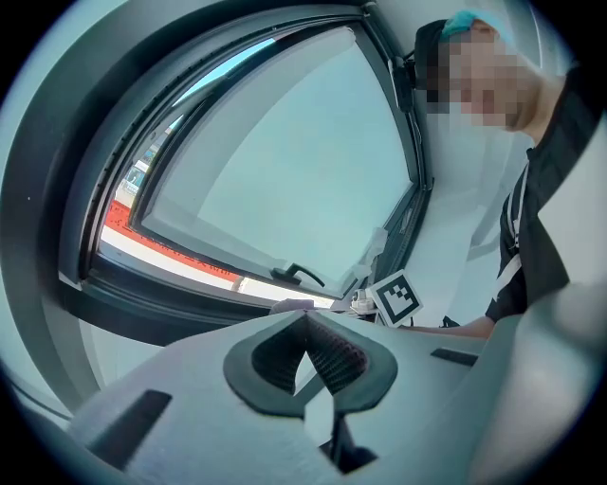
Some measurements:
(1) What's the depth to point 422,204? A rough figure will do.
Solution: About 62 cm.
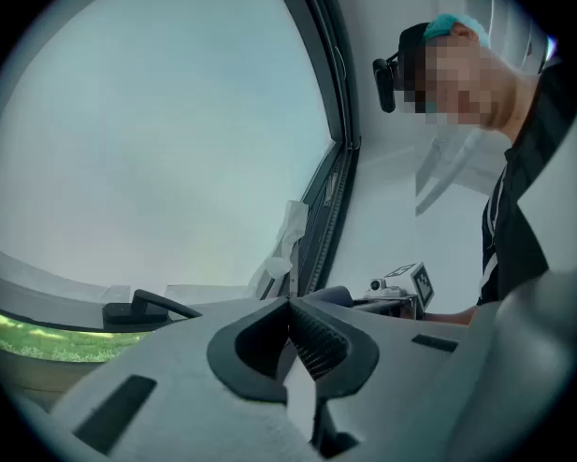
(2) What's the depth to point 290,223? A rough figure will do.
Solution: About 47 cm.
